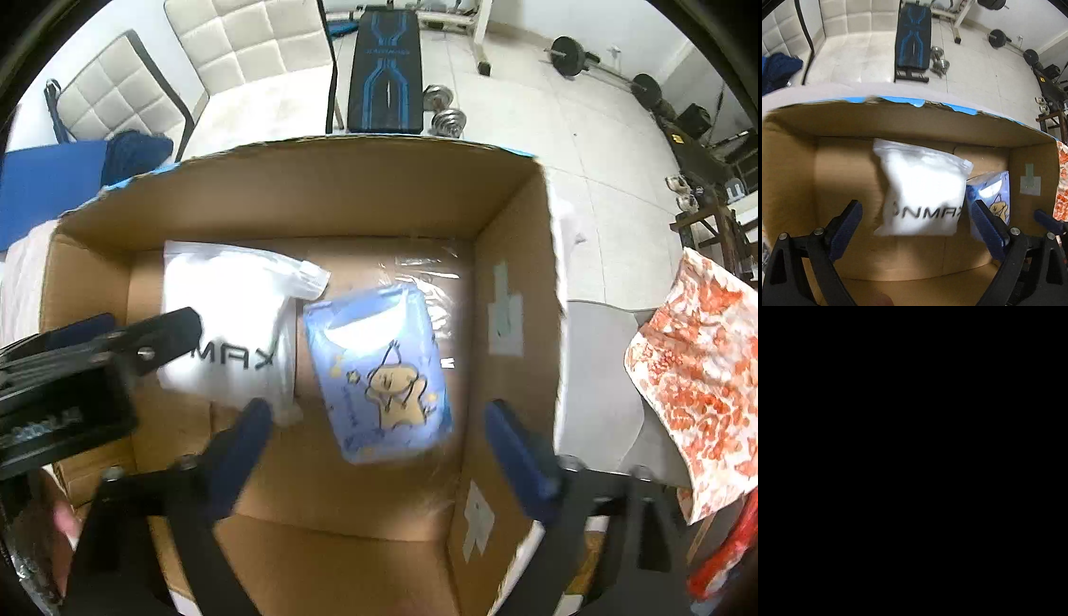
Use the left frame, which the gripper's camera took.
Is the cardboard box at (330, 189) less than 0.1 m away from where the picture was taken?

No

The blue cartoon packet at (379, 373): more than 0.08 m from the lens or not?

Yes

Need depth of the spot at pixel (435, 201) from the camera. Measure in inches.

6 in, roughly.

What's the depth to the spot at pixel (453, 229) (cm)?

Around 18 cm.

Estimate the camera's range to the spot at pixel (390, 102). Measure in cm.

Maybe 88 cm.

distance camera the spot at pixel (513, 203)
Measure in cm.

Roughly 12 cm.

